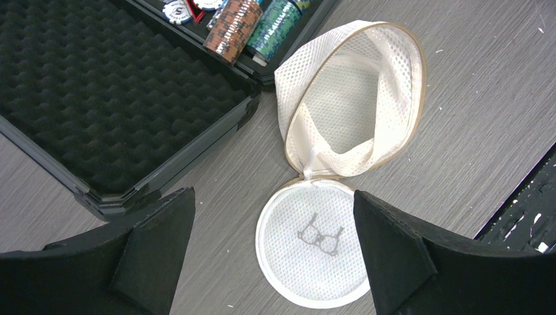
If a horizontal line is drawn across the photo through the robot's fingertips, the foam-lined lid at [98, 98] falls above it.
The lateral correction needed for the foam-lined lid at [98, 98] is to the left.
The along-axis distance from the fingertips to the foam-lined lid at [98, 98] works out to 0.151 metres.
